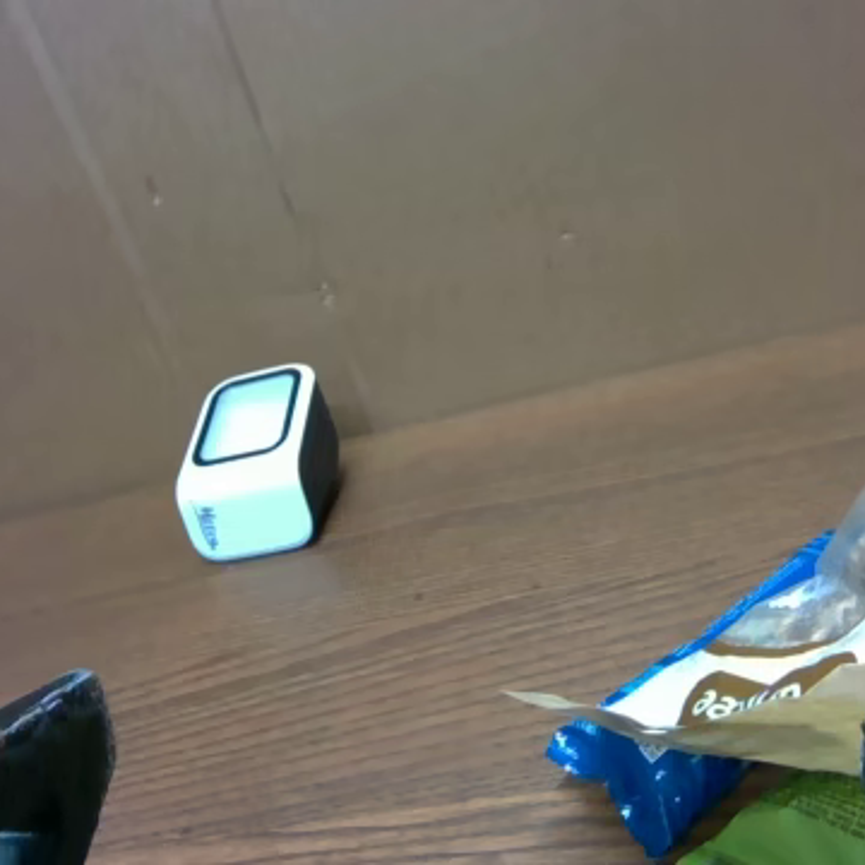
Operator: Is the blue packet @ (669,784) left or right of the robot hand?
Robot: Right
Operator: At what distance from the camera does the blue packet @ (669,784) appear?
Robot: 24.7 centimetres
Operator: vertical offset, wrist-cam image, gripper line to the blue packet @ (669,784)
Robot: 13.4 centimetres down
